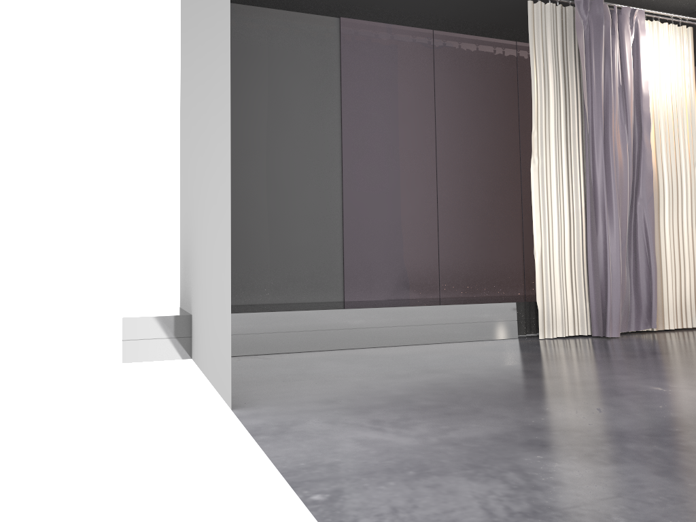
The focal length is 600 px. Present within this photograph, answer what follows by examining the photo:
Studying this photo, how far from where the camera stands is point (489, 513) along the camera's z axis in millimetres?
1442

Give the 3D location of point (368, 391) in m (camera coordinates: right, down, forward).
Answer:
(0.10, 0.78, 2.91)

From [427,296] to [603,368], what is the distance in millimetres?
2511

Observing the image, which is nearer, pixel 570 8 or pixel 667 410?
pixel 667 410

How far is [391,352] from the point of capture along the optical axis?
169 inches

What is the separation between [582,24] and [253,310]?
361 centimetres

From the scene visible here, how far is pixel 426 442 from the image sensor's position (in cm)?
205

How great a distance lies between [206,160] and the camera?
3.45m

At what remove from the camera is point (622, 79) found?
5.23 m

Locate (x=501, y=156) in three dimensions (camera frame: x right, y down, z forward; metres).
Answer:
(1.60, -0.78, 6.27)

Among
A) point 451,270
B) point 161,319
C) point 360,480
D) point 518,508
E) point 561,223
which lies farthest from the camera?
point 451,270

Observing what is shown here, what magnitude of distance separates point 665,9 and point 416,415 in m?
5.11

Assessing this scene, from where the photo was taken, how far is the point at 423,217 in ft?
19.4

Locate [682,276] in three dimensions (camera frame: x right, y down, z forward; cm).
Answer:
(305, 41, 549)

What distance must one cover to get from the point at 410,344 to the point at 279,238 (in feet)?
5.13

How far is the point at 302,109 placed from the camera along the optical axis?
18.3ft

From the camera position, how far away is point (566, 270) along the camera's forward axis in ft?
16.6

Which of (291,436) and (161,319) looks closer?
(291,436)

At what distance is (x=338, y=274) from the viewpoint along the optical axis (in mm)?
5590

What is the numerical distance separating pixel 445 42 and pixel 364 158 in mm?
1539

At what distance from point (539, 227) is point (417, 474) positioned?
3.62 meters

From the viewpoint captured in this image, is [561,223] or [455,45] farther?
[455,45]

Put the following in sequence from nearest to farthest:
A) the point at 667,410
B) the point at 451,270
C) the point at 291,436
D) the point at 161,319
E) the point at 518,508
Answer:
1. the point at 518,508
2. the point at 291,436
3. the point at 667,410
4. the point at 161,319
5. the point at 451,270
